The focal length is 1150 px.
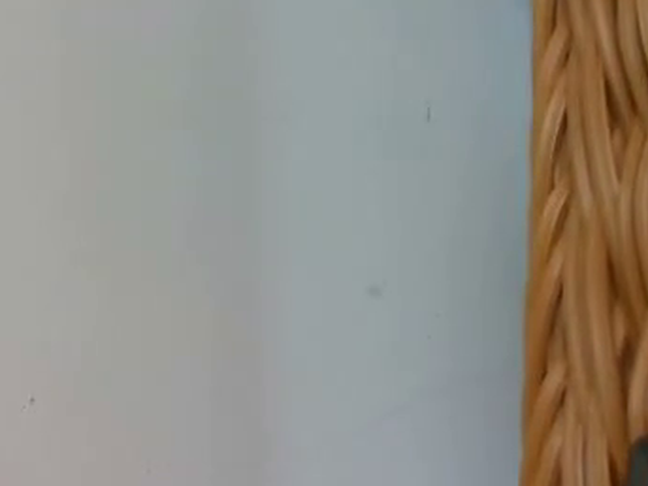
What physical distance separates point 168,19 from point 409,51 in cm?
10.3

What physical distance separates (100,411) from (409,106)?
166mm

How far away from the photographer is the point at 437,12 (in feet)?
1.441

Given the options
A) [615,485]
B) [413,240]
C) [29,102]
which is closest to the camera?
[615,485]

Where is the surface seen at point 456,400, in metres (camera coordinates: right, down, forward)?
(0.046, 0.054, 0.400)

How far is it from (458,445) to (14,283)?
0.164m

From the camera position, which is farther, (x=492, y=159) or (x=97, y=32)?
(x=492, y=159)

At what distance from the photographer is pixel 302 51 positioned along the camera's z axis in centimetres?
39.3

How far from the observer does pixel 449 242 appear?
41.5 cm

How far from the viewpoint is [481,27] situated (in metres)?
0.452

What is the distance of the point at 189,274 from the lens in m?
0.346

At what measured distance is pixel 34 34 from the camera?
0.332 metres

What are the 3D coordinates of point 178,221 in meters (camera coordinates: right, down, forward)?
(-0.044, -0.007, 0.348)

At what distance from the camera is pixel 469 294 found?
0.416 meters

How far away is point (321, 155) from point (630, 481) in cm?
27.7

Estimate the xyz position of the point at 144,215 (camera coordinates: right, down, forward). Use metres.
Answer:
(-0.053, -0.008, 0.341)

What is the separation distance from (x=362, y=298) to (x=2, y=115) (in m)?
0.132

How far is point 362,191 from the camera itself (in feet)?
1.298

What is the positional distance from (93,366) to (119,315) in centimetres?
1.7

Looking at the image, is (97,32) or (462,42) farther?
(462,42)

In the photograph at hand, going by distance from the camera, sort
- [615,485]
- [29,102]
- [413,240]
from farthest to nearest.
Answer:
[413,240] → [29,102] → [615,485]

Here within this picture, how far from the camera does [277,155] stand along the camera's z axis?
377 millimetres

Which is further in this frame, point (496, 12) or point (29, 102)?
point (496, 12)
